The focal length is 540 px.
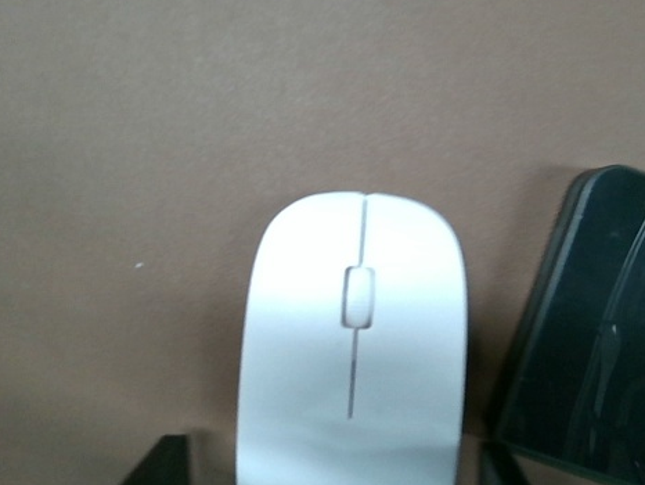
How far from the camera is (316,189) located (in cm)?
15.8

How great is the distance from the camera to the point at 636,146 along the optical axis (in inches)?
5.90

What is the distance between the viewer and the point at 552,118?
0.151 m

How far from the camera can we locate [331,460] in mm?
136

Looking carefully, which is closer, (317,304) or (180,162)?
(317,304)

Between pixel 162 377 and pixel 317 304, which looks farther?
pixel 162 377

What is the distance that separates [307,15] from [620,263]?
0.111 meters

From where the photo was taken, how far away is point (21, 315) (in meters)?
0.167

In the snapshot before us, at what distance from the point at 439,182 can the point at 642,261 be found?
0.194 ft

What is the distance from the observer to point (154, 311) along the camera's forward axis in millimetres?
164

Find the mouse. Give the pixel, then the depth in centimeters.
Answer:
(352, 372), 13.4 centimeters

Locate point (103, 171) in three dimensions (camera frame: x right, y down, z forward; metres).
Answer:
(-0.064, -0.021, 0.162)

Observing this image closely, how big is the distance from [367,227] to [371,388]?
0.040 meters

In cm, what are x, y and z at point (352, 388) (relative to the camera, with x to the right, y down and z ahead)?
(0.8, 3.7, 13.4)

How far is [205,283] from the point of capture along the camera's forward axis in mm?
163

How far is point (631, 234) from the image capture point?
0.136 m

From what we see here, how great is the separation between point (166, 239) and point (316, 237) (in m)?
0.051
